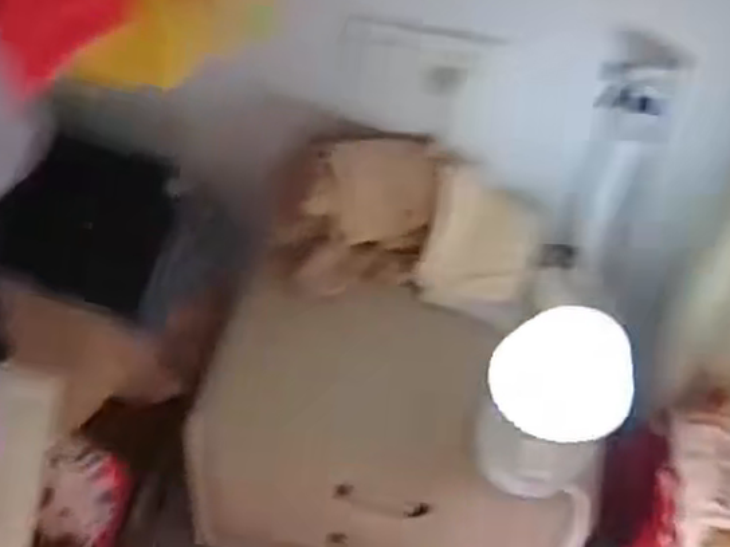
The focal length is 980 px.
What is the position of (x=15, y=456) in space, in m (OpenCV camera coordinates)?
(-0.402, 0.211, 1.126)

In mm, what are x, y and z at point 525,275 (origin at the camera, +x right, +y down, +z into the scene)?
(209, 3, 1271)

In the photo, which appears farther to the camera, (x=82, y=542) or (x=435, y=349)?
(x=435, y=349)

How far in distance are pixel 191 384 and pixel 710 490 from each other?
0.638 m

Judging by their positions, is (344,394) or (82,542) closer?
(82,542)

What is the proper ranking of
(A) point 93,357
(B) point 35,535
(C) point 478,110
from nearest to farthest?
(B) point 35,535, (A) point 93,357, (C) point 478,110

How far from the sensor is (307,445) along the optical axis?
127.7cm

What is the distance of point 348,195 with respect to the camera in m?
1.202

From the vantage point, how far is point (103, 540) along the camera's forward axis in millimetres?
1173

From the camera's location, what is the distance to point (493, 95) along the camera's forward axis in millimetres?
1504

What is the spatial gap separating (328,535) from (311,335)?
0.272m

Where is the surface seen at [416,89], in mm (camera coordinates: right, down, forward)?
(71, -254, 1346)

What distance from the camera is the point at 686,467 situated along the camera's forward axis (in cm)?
113.6

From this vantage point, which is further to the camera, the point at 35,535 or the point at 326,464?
the point at 326,464

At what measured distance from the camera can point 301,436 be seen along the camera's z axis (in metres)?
1.275

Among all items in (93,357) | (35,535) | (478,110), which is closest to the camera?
(35,535)

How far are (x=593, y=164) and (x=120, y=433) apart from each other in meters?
0.684

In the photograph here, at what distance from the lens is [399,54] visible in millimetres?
1332

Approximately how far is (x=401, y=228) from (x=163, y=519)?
0.510 m

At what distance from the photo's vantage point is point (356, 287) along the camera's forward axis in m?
1.233

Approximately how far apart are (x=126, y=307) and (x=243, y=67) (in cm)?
34.1

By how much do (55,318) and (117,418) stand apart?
0.170 meters

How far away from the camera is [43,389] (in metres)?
1.146
